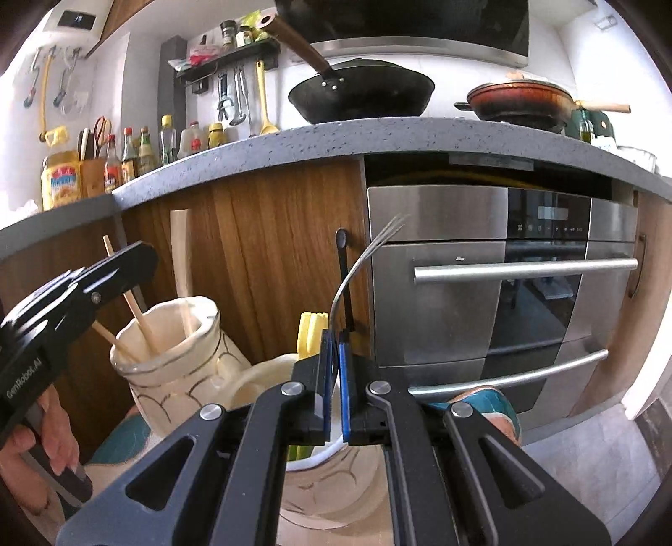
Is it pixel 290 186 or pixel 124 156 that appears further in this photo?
pixel 124 156

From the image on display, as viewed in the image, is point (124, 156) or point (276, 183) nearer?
point (276, 183)

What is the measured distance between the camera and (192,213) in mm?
356

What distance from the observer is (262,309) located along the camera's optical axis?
40.1cm

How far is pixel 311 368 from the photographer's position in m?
0.09

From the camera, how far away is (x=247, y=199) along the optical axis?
0.34 m

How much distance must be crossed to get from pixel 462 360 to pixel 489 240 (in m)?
0.21

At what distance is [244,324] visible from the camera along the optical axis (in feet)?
1.37

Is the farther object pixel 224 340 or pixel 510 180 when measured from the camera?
pixel 510 180

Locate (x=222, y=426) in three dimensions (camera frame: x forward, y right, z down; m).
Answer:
(0.061, -0.032, 0.044)

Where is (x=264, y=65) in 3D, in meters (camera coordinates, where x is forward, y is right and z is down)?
(0.673, -0.243, -0.749)

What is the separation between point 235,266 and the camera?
37.9 cm

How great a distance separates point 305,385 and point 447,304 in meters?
0.33

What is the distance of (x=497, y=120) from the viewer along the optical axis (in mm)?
469

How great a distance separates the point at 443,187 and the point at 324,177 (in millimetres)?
153

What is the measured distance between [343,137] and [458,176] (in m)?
0.19

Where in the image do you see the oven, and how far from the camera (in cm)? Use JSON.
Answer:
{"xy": [500, 273], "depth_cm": 28.2}

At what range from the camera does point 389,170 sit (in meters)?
0.33
